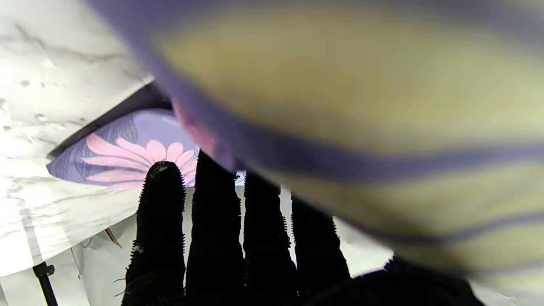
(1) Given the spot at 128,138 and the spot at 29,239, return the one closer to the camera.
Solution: spot at 128,138
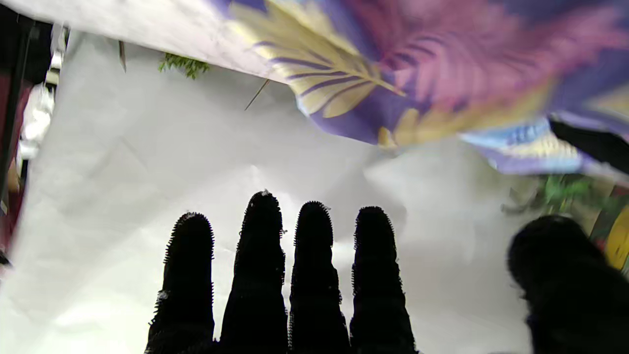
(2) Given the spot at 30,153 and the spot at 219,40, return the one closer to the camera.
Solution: spot at 219,40
